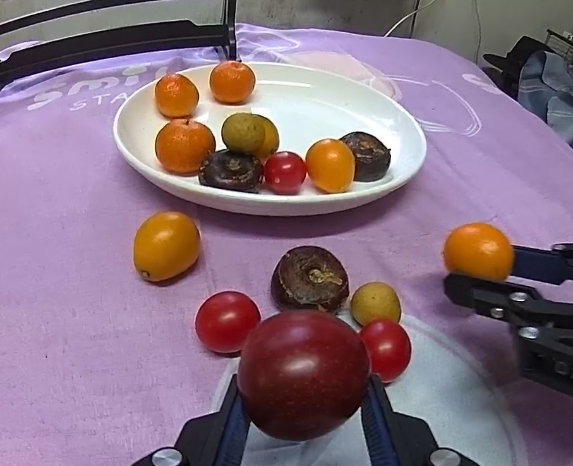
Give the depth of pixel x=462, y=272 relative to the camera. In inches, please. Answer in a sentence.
The depth of pixel x=462, y=272 is 7.2 in.

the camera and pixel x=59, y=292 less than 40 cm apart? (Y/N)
Y

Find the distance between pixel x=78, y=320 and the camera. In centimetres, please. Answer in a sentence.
Pixel x=78, y=320 sits 18.8 cm from the camera.

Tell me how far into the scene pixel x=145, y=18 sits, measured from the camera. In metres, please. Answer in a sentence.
The range from the camera to pixel x=145, y=18 is 0.930 m.

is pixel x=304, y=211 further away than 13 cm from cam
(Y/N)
Y

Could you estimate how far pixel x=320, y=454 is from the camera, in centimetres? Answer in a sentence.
Measured from the camera, pixel x=320, y=454 is 15.2 cm away.

